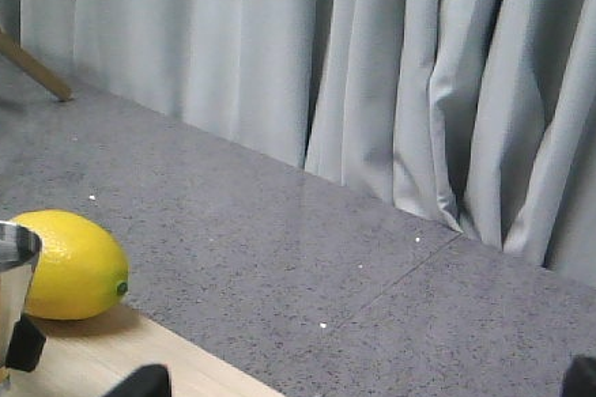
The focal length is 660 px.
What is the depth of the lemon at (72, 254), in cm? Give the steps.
Physical span ≈ 6.7 cm
Endpoints: (66, 210), (81, 318)
Apparent span = √((81 - 66)² + (318 - 210)²) = 109 px
Distance from the camera = focal length × physical span / apparent span = 660 × 6.7 / 109 = 40.6 cm
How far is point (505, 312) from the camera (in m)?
0.550
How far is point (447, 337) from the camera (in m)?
0.505
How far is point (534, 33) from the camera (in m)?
0.563
